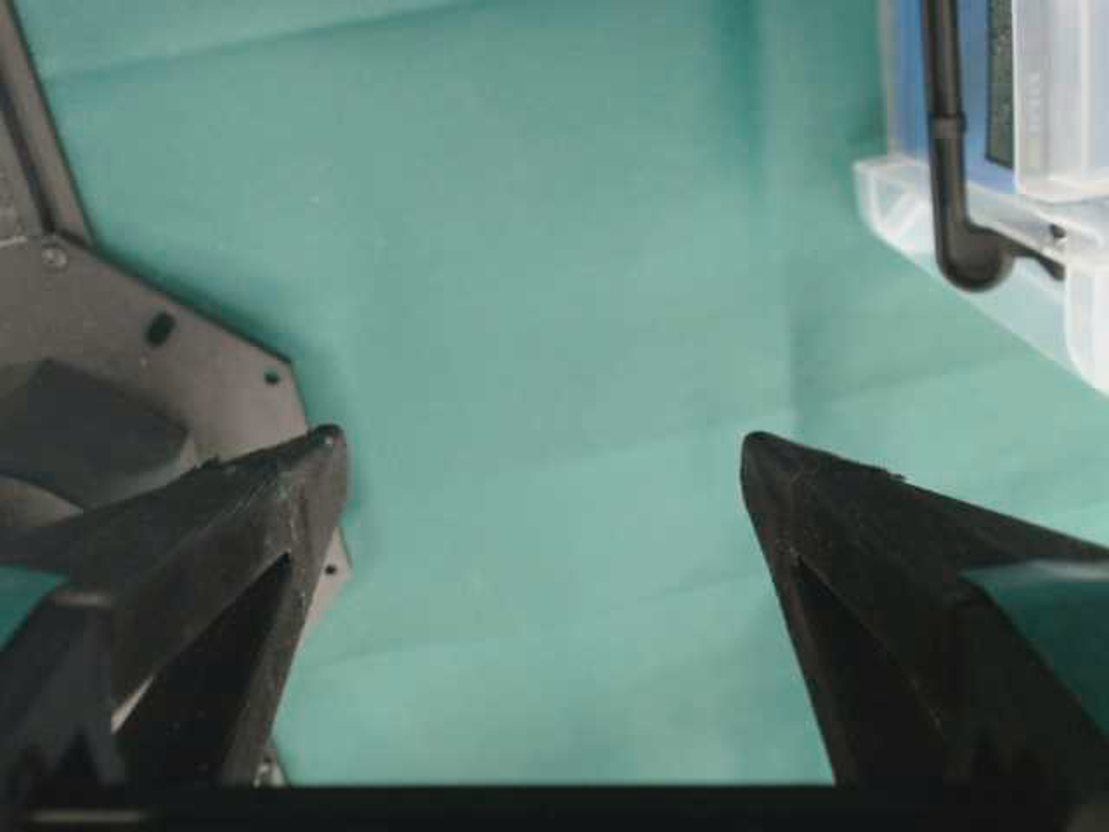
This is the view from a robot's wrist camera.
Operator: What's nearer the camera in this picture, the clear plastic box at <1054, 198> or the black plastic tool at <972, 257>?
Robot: clear plastic box
